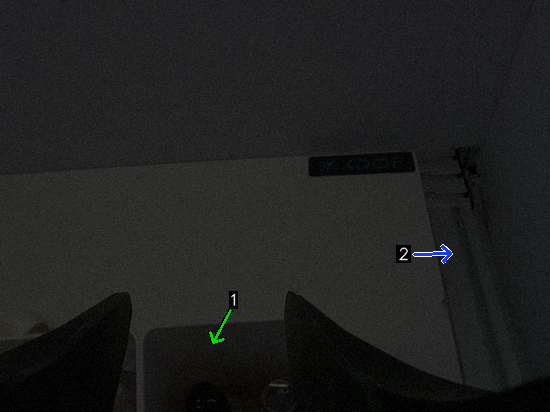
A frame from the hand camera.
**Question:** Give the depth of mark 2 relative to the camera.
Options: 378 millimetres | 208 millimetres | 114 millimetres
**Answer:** 378 millimetres

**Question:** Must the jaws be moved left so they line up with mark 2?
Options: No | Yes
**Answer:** No

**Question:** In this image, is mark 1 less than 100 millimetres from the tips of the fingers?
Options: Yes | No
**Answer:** Yes

